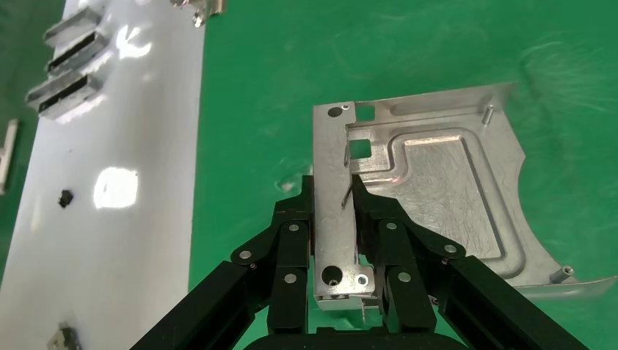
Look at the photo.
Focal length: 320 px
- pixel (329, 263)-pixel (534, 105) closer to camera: Pixel (329, 263).
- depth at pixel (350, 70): 8.9 inches.
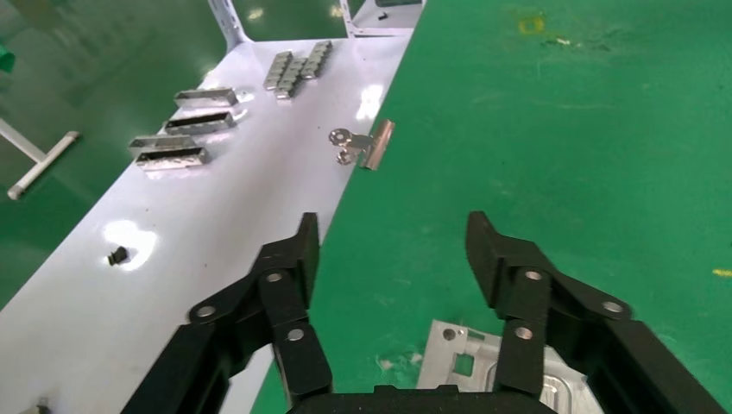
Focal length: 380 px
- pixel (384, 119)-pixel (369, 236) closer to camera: Pixel (369, 236).
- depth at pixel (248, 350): 4.4 inches.
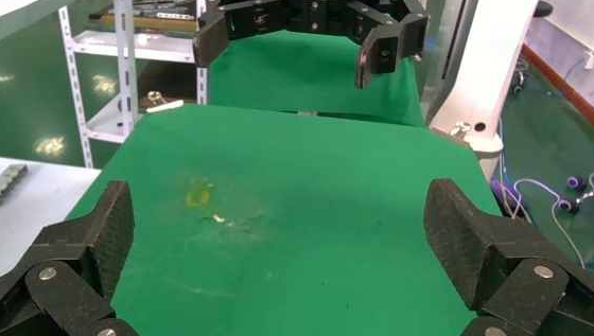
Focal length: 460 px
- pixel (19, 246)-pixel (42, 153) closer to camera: Pixel (19, 246).
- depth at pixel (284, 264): 21.5 inches.
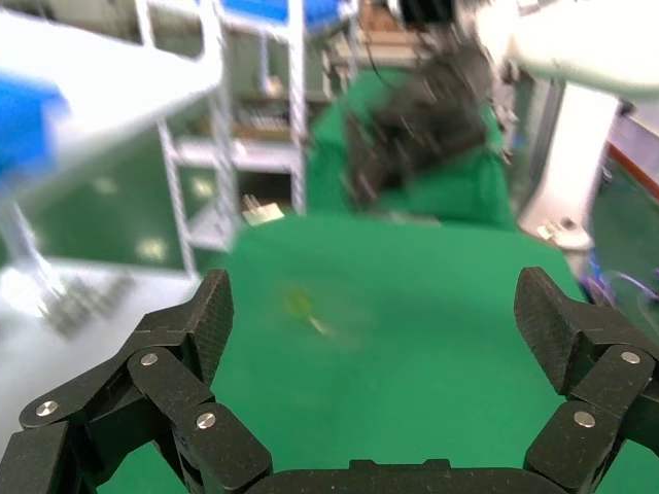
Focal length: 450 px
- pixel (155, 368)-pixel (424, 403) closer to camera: Pixel (155, 368).
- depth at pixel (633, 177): 123.5 inches.
